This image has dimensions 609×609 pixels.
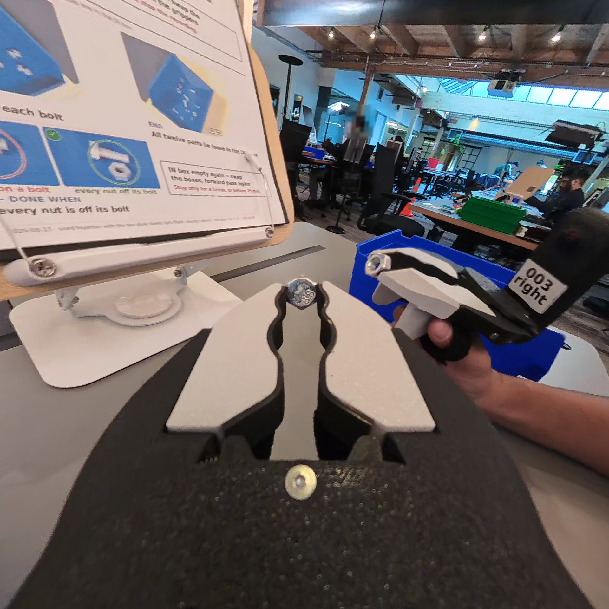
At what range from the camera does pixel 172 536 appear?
0.139 feet

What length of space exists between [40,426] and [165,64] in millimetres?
319

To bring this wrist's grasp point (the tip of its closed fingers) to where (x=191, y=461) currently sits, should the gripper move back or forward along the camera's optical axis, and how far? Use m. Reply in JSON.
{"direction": "back", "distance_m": 0.087}

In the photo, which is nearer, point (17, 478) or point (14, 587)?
point (14, 587)

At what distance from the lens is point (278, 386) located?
7.2cm

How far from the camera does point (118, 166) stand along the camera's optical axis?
0.20 m

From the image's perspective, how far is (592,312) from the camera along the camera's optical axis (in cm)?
268.4

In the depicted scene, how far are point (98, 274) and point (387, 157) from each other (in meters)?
2.50

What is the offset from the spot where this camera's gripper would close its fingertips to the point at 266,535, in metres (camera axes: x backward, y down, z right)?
(0.101, 0.048, -0.005)

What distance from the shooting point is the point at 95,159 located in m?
0.18

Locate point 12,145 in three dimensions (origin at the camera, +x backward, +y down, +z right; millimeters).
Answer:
(-155, -96, -177)

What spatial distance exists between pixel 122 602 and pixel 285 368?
0.27 metres

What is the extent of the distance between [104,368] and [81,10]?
0.926 ft

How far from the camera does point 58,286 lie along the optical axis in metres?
0.17

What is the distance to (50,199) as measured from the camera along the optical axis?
6.55 inches

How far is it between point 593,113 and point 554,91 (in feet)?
2.62

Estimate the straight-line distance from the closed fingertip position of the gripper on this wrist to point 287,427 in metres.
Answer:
0.16

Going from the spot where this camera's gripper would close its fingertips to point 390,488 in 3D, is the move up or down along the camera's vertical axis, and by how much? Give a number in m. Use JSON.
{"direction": "down", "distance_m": 0.044}

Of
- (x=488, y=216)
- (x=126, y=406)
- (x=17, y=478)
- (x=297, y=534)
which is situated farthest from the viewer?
(x=488, y=216)

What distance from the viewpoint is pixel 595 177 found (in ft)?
14.55

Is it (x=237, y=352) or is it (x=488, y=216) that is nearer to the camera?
(x=237, y=352)

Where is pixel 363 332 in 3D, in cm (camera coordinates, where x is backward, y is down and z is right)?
(-9.2, 1.0, 2.1)

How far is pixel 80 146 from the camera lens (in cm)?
17.8

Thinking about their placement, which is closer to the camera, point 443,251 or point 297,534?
point 297,534

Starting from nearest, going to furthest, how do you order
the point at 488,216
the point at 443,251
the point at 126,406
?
1. the point at 126,406
2. the point at 443,251
3. the point at 488,216

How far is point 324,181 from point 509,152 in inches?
156.98

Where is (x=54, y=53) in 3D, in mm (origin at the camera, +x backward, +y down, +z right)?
(-169, -166, -166)
